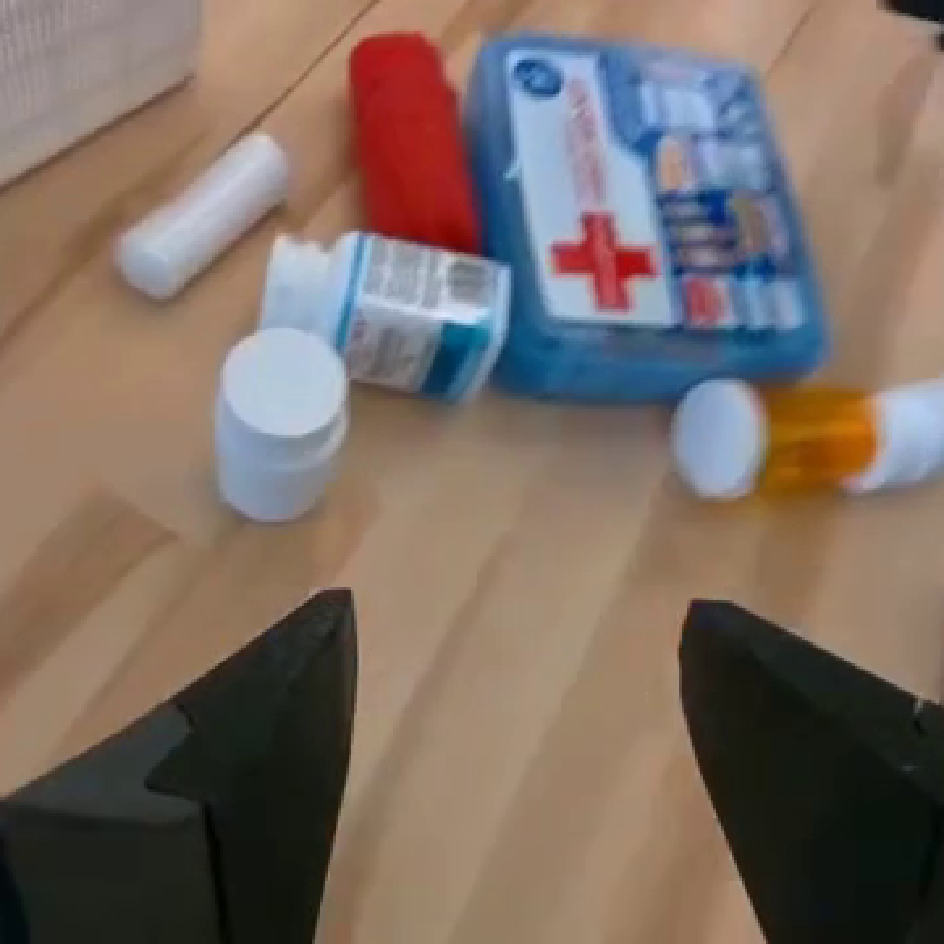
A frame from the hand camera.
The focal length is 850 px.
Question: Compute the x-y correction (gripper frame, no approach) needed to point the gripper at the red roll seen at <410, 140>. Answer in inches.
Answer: 1.0 inches to the left, then 2.7 inches up

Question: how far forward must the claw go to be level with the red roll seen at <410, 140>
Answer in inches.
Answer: 11.1 inches

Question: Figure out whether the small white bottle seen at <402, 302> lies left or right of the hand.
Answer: left

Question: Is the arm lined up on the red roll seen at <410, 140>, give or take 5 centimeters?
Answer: no

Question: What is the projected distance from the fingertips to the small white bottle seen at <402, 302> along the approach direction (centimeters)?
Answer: 20.9 centimeters

